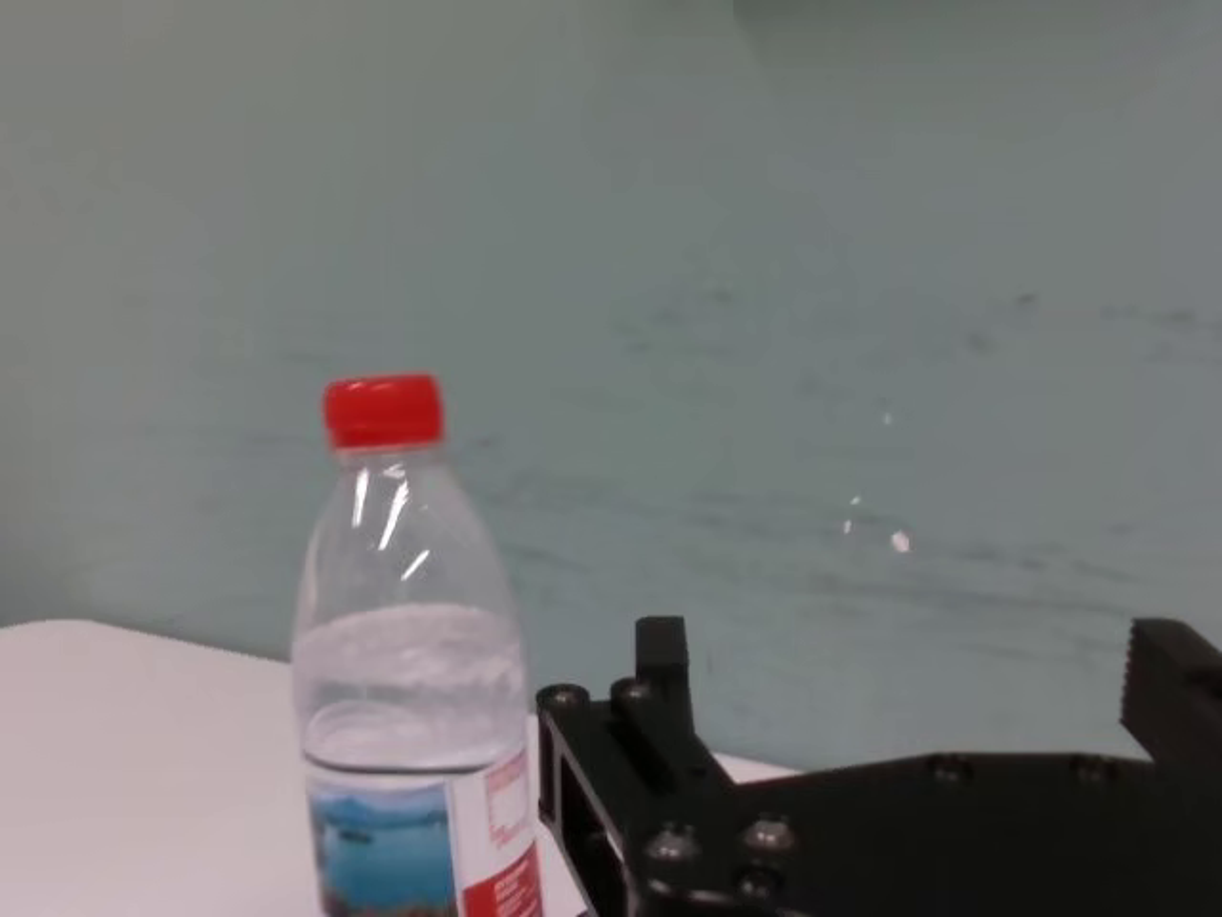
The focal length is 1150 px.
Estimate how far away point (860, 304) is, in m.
0.53
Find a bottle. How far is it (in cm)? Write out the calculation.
Pixel: (409, 673)
Edges: (293, 657), (520, 642)
Span in pixels = sqrt((520 - 293)^2 + (657 - 642)^2) = 227 px
True span ≈ 6.1 cm
Distance = focal length * true span / span in pixels = 1150 * 6.1 / 227 = 30.9 cm
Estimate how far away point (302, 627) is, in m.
0.32
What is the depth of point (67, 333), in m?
0.90
